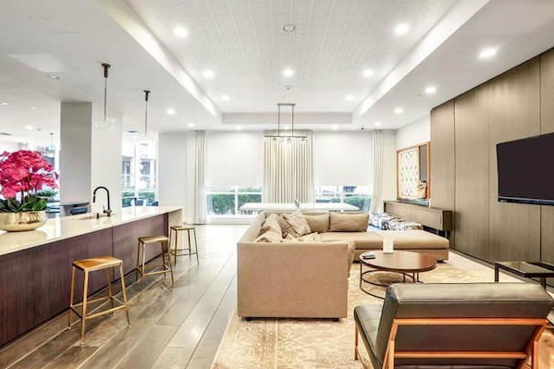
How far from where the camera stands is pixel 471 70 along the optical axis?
4191mm

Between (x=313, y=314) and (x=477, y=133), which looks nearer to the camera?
(x=313, y=314)

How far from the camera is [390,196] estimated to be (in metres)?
8.90

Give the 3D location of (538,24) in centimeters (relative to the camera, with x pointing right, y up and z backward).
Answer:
(260, 159, -293)

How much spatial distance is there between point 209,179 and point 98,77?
513 centimetres

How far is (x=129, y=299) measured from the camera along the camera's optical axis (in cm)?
334

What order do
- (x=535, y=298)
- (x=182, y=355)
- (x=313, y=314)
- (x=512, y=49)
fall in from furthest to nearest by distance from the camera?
(x=512, y=49) > (x=313, y=314) > (x=182, y=355) > (x=535, y=298)

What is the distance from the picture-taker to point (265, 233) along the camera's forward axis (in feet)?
10.5

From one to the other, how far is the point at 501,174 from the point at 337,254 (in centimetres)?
303

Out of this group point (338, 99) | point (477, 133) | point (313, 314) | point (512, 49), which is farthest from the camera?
point (338, 99)

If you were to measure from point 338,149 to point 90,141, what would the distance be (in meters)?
6.38

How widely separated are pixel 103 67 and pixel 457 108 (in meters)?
5.82

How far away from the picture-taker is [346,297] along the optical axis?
2749 millimetres

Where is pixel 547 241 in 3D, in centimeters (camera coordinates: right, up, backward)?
(328, -69, -360)

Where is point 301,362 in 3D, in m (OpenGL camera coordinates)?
(0.18, -1.29, -2.18)

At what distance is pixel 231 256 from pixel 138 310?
2.31 m

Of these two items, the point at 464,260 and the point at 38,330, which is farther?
the point at 464,260

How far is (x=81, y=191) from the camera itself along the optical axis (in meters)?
5.72

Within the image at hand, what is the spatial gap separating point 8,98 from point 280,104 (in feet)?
17.4

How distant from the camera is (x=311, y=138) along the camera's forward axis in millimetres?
8837

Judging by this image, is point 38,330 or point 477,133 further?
point 477,133

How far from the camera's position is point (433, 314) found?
4.50ft

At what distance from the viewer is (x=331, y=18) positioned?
328cm
